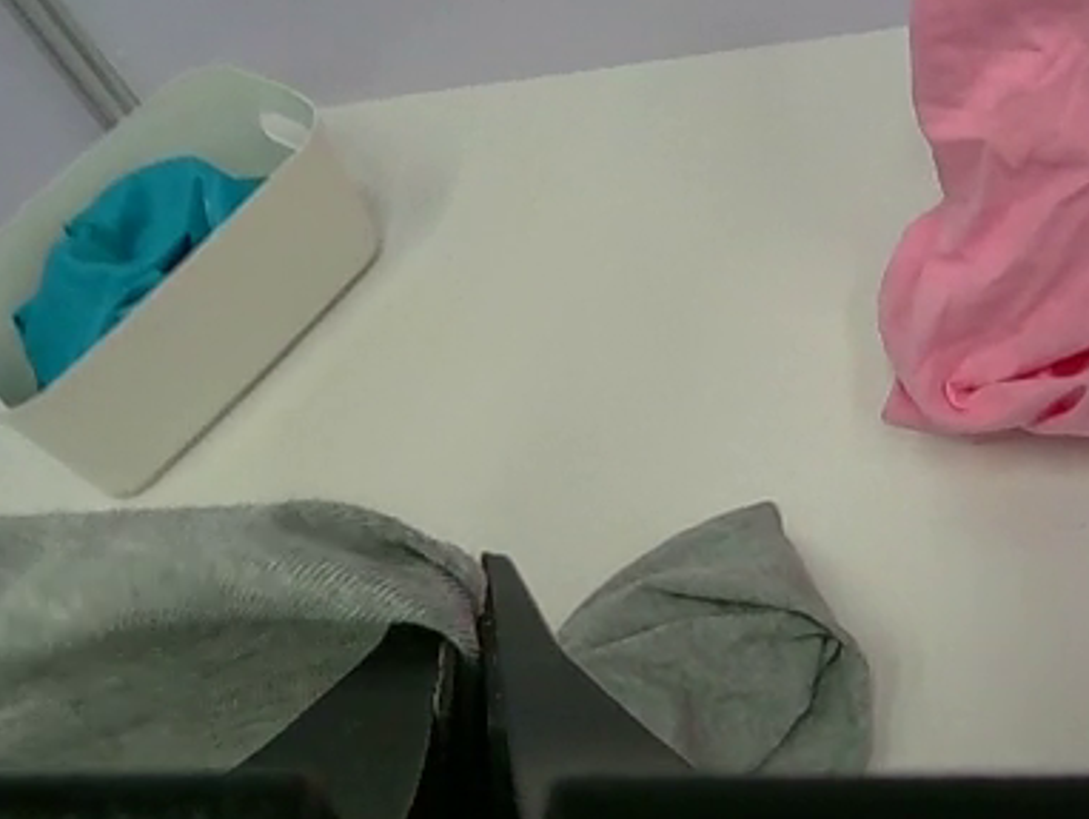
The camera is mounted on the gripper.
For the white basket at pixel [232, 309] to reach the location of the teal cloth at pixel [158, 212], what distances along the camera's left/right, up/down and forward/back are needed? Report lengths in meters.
Left by 0.070 metres; up by 0.078 metres; forward by 0.073 metres.
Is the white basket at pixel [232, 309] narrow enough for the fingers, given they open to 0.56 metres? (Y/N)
Y.
